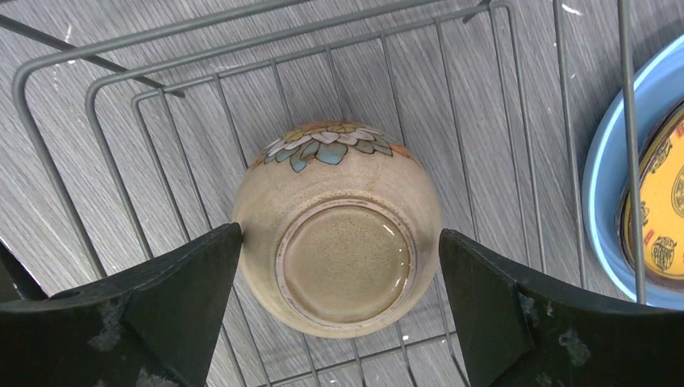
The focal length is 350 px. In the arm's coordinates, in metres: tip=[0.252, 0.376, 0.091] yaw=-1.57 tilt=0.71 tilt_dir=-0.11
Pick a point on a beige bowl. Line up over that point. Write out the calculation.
Beige bowl: pixel (335, 213)
Spot straight below the gripper: (336, 234)
Offset right in the image: about -0.001 m
Offset up in the image: about 0.012 m
Image right, in the arm's axes = (cos(yaw), sin(yaw)) = (cos(-1.57), sin(-1.57)) = (0.001, -1.000)
Image up, in the arm's axes = (-sin(yaw), cos(yaw)) = (1.000, 0.001)
Move = offset right * image right + offset up * image up = -0.001 * (0.001, -1.000) + 0.012 * (1.000, 0.001) = (0.012, 0.001) m
Target = tip + move = (0.252, 0.376) + (0.012, 0.001) = (0.264, 0.377) m
Distance to move = sqrt(0.012^2 + 0.001^2) = 0.012 m
Lined up already (within 0.02 m)? 0.012 < 0.02, so yes
